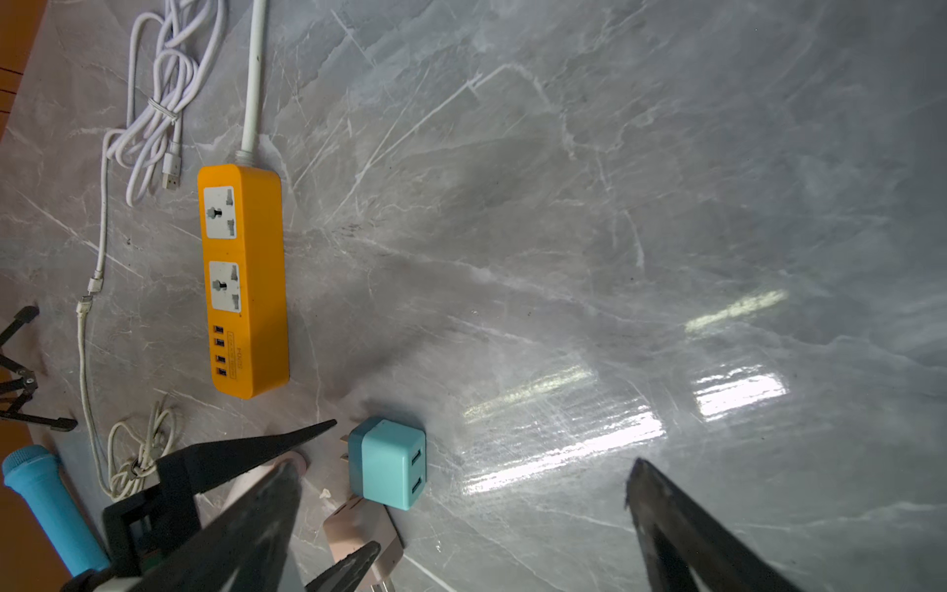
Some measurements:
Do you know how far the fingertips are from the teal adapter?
I estimate 0.131 meters.

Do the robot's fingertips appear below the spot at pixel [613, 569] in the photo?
No.

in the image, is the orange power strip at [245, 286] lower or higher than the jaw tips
The orange power strip at [245, 286] is higher in the image.

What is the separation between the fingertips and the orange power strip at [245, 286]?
approx 0.216 meters

